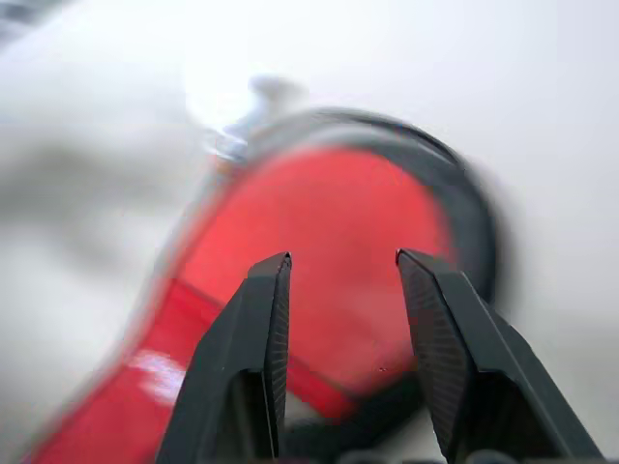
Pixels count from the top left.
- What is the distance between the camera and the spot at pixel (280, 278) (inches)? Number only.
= 3.3
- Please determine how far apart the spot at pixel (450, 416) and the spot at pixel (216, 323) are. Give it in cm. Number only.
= 4.5
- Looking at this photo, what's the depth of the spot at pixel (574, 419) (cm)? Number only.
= 5.5
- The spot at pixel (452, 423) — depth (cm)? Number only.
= 6.6
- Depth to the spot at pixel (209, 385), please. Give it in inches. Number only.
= 2.3
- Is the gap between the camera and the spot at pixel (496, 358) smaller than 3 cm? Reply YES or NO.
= NO
